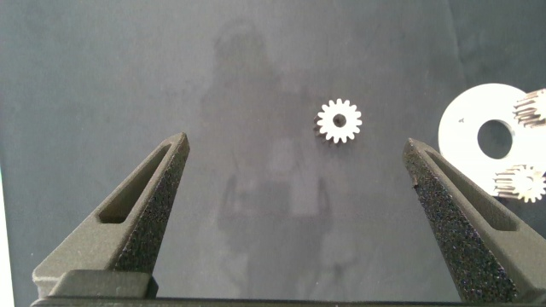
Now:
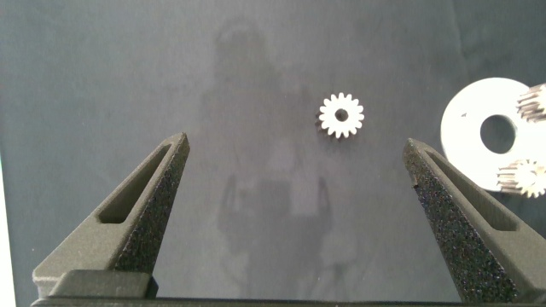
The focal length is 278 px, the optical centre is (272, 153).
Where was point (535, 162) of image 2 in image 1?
[532, 167]
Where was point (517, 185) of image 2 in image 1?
[514, 190]
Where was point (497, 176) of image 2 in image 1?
[494, 181]
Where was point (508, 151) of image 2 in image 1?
[505, 156]
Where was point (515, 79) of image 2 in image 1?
[512, 85]
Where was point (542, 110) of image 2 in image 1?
[538, 116]
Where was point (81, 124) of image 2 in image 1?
[80, 129]
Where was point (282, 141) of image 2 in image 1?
[281, 145]
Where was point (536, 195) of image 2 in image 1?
[533, 200]
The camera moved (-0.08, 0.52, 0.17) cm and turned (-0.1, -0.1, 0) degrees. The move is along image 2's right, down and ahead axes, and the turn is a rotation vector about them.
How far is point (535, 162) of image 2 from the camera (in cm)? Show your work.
In image 1: (532, 167)
Lens distortion: small
Corrected for the turn = (532, 167) rotated by (0.1, 0.1, 0) degrees = (533, 167)
Shift in y = 167 - 162 = 5 px, too small to triangulate
Depth: about 30.8 cm
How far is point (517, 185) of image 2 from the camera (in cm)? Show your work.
In image 1: (514, 190)
Lens distortion: small
Corrected for the turn = (514, 190) rotated by (0.1, 0.1, 0) degrees = (515, 190)
Shift in y = 190 - 185 = 5 px, too small to triangulate
Depth: about 30.3 cm
